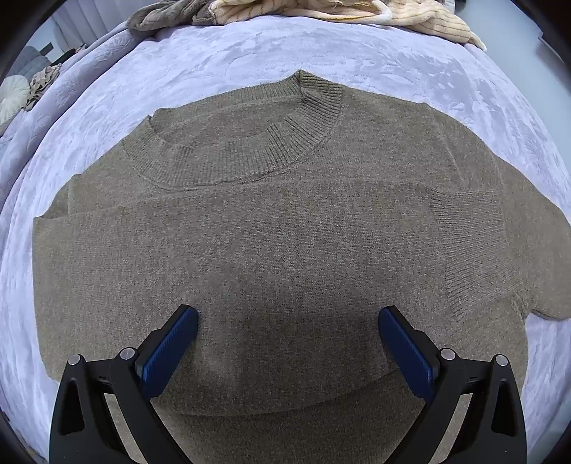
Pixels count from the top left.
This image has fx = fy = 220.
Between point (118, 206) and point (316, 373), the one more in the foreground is point (316, 373).
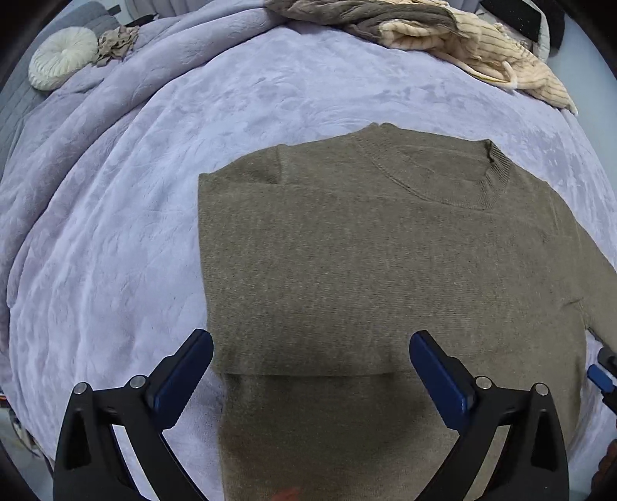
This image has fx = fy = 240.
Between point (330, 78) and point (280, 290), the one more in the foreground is point (280, 290).
